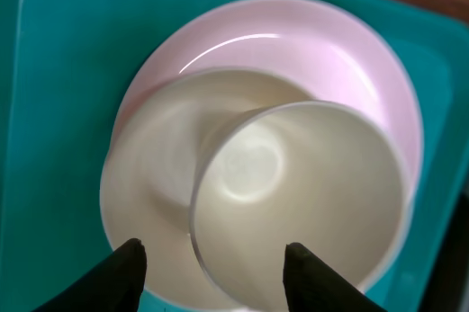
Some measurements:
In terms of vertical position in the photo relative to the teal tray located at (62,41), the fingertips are further down.
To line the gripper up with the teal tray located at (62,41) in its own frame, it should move 3.2 in left and 2.2 in up.
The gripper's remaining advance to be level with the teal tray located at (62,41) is 3.8 in.
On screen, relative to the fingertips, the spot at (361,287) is lower.
